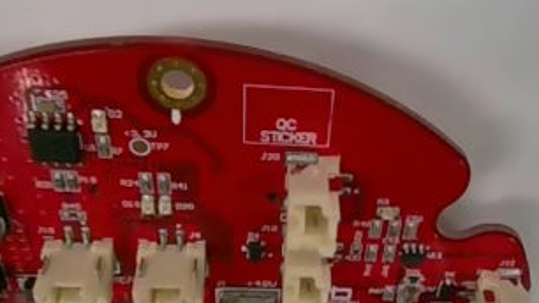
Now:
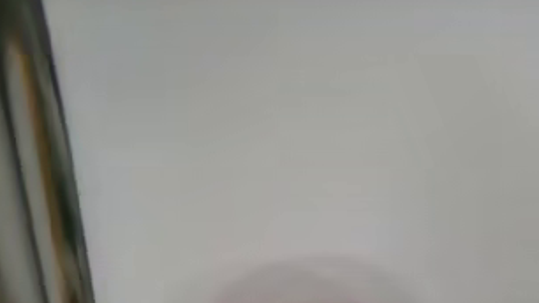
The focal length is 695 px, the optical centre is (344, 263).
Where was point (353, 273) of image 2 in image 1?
out of view
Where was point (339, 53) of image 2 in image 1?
out of view
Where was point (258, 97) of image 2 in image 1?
out of view
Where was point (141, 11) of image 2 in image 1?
out of view
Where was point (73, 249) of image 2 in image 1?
out of view
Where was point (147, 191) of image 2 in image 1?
out of view
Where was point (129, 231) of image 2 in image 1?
out of view
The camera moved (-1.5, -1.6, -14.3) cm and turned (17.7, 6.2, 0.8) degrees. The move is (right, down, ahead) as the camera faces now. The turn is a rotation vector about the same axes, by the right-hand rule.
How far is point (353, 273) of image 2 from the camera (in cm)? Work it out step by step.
Match in image 1: out of view, so can't triangulate
Depth by eye ≈ 22.7 cm
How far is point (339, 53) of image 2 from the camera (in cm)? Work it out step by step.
Match in image 1: out of view, so can't triangulate
Depth by eye ≈ 20.5 cm
